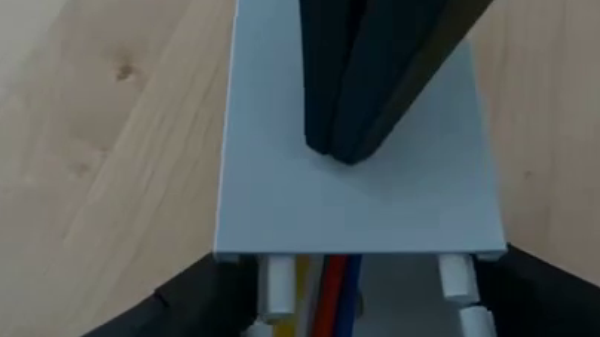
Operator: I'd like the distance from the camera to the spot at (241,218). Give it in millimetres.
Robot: From the lens, the spot at (241,218) is about 82 mm away.
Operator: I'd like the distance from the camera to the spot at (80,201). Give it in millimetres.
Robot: From the lens, the spot at (80,201) is about 138 mm away.
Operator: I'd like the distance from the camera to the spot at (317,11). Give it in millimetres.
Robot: From the lens, the spot at (317,11) is about 72 mm away.
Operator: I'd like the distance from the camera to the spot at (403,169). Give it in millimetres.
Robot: From the lens, the spot at (403,169) is about 85 mm away.
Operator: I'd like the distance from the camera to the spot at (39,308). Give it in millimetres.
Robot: From the lens, the spot at (39,308) is about 125 mm away.
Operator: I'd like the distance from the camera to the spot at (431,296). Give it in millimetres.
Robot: From the lens, the spot at (431,296) is about 122 mm away.
